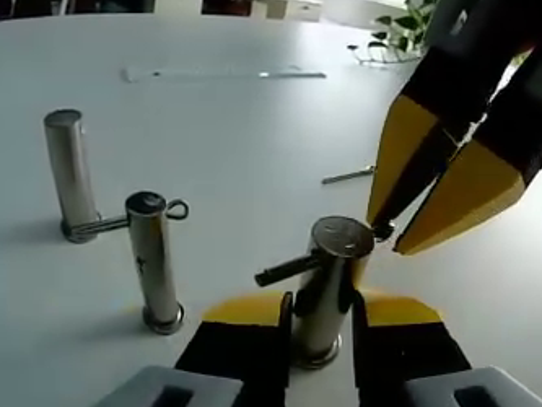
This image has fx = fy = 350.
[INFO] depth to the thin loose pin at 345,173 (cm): 26.2
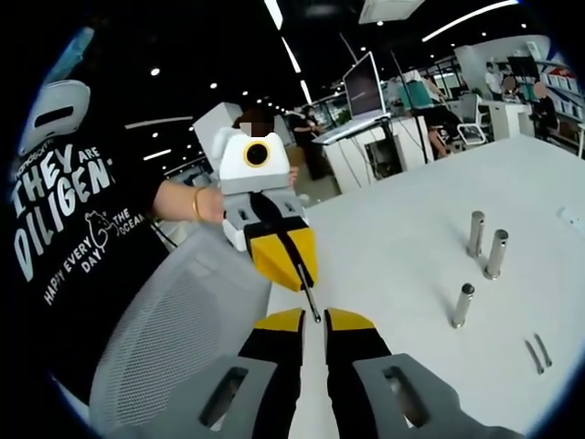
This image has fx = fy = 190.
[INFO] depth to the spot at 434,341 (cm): 14.0
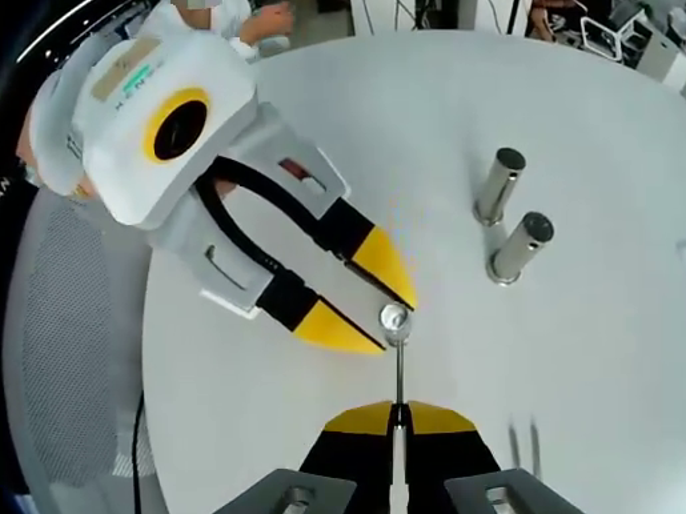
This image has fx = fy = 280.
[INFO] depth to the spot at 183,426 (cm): 17.9
